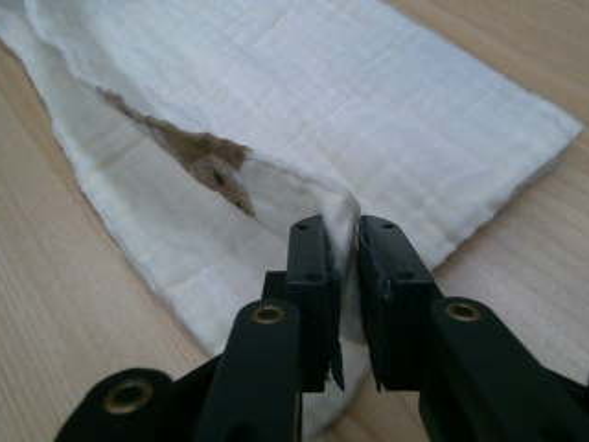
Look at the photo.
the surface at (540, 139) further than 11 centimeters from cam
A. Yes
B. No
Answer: A.
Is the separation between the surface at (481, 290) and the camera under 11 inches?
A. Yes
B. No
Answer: A.
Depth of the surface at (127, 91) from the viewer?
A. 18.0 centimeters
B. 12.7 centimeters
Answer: A.
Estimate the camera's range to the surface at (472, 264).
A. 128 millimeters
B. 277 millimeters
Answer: A.
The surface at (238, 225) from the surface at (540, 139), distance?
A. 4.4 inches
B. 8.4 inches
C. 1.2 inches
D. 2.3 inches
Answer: A.
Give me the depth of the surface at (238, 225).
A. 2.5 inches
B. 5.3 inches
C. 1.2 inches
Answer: B.
